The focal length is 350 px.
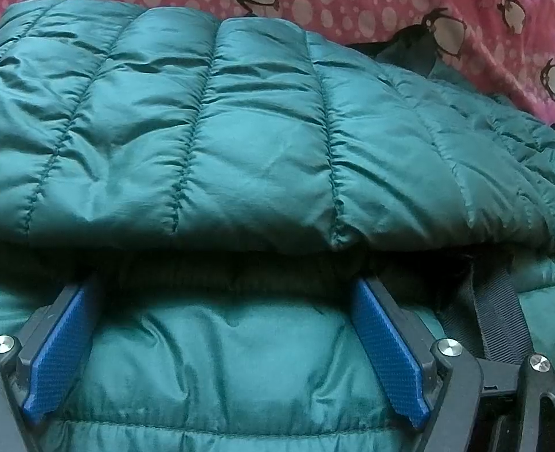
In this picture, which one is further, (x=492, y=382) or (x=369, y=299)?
(x=369, y=299)

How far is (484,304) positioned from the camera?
116mm

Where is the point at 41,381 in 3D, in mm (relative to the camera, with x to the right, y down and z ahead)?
(-50, 36, 60)

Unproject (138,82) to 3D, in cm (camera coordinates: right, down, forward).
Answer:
(-5.0, -5.2, 11.5)

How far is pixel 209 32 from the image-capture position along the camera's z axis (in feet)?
0.491

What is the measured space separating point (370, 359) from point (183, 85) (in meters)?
0.112

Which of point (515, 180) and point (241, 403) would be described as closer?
point (241, 403)

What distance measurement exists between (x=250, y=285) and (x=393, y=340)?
0.043 m

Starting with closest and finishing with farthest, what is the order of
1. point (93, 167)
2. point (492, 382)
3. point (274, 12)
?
point (492, 382) < point (93, 167) < point (274, 12)

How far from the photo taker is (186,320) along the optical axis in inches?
3.54

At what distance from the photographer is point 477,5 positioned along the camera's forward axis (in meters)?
0.268

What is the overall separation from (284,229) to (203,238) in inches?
0.89

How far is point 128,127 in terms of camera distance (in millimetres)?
103

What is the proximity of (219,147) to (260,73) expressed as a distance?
49 mm

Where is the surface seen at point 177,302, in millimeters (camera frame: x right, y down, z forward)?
(-27, 22, 94)

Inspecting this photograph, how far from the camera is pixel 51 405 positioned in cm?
6.1

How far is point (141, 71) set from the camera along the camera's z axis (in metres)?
0.121

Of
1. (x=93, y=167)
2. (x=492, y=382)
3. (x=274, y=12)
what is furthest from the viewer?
(x=274, y=12)

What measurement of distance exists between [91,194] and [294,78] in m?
0.093

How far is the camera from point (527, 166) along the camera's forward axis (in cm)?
18.1

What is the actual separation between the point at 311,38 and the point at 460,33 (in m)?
0.206

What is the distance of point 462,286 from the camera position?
117 mm

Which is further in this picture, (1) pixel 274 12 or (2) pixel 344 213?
(1) pixel 274 12
